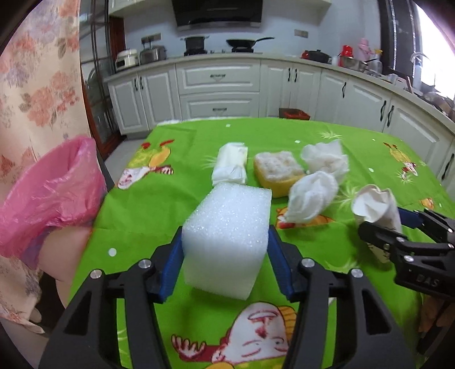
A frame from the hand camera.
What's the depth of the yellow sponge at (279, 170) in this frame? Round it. ~20 centimeters
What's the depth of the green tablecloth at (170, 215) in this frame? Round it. ~19 centimeters
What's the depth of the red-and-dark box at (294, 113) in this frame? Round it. ~139 centimeters
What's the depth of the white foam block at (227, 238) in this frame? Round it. ~10 centimeters
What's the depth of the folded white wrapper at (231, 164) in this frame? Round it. ~22 centimeters
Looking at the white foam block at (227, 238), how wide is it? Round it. ~5 centimeters
